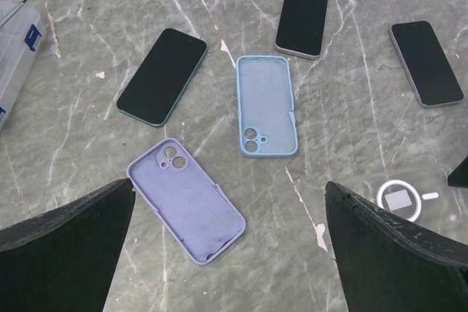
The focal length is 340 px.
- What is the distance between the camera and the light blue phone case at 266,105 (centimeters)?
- ~46.4 centimeters
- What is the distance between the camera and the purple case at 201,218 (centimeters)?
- ~40.1 centimeters
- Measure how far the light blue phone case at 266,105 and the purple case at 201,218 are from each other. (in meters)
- ~0.175 meters
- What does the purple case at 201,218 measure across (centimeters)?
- ~7.6 centimeters
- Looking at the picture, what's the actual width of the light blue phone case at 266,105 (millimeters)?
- ~77 millimeters
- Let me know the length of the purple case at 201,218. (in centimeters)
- ~15.4 centimeters
